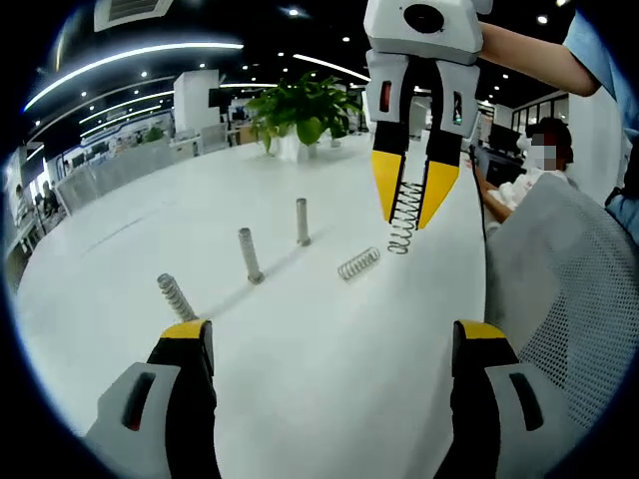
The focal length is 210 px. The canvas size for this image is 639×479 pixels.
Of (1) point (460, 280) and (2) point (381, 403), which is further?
(1) point (460, 280)

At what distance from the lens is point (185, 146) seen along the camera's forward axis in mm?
2349

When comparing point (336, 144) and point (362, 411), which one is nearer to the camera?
point (362, 411)

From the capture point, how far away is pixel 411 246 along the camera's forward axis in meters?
0.265

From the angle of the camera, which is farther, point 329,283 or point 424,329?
point 329,283

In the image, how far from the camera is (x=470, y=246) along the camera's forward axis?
262 mm

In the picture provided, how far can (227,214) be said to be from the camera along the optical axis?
344 mm

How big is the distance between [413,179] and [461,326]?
517mm

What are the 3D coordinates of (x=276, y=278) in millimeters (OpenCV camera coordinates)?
(-55, 48, 215)

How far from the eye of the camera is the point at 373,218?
1.095 feet

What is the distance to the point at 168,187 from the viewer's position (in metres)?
0.506

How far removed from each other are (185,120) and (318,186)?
16.425 feet

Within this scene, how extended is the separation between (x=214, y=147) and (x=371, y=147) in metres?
2.808

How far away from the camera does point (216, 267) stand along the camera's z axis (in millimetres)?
224

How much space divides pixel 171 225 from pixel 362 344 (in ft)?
1.210

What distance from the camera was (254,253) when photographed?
0.635ft

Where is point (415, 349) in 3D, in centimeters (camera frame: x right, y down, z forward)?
(7.2, 9.5, 14.3)
